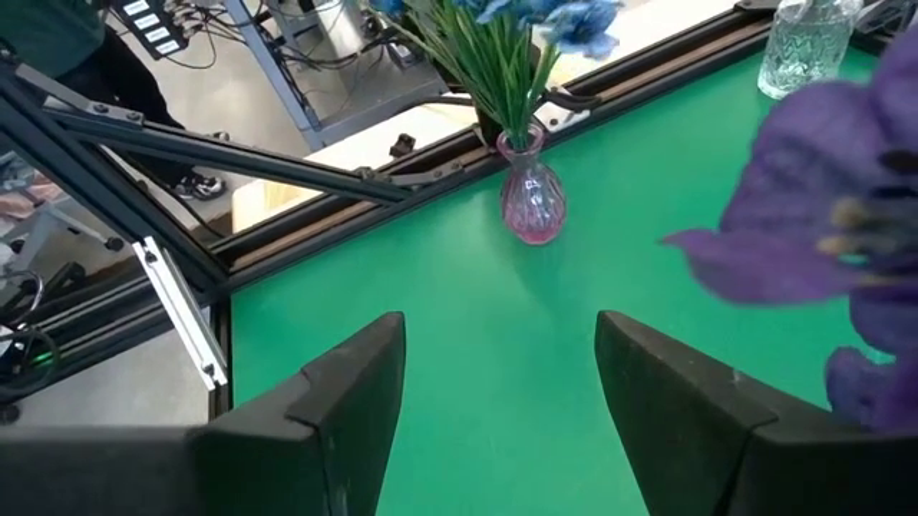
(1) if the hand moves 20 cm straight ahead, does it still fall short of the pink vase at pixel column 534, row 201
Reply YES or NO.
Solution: YES
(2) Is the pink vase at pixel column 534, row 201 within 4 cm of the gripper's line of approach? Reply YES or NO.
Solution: NO
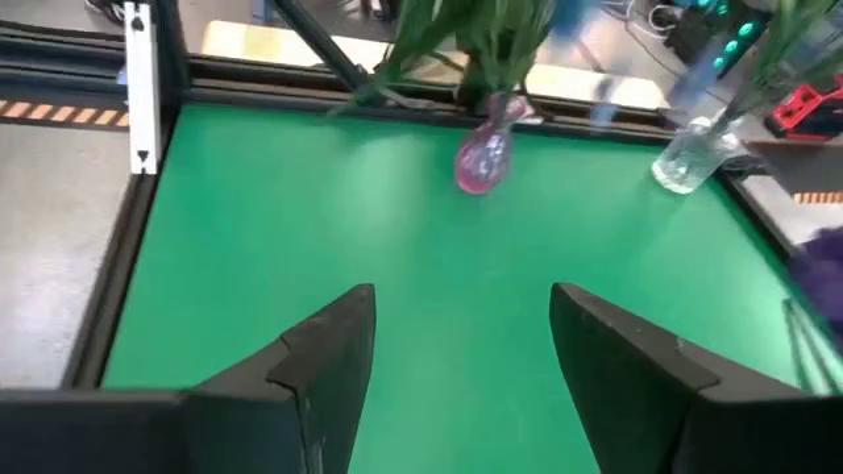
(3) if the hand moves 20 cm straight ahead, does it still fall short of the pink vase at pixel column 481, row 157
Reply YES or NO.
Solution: YES
